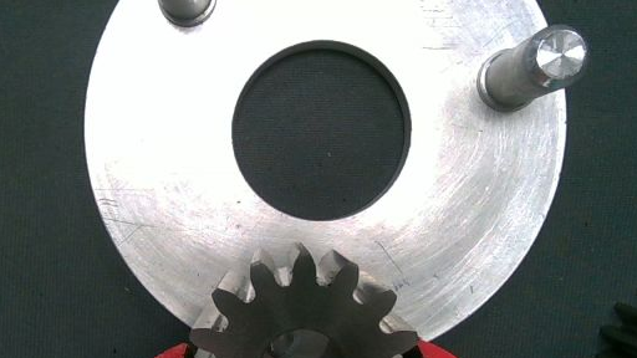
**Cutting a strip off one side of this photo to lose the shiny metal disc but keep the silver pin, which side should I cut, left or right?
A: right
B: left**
B: left

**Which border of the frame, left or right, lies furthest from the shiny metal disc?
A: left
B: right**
A: left

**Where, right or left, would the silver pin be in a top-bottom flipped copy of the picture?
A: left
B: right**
B: right

